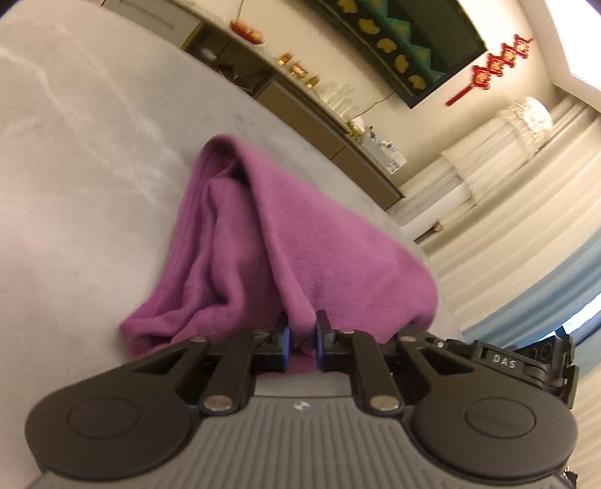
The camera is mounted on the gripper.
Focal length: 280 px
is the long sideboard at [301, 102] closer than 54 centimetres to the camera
No
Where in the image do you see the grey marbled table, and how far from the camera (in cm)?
[75, 151], 13.8 centimetres
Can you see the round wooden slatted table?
No
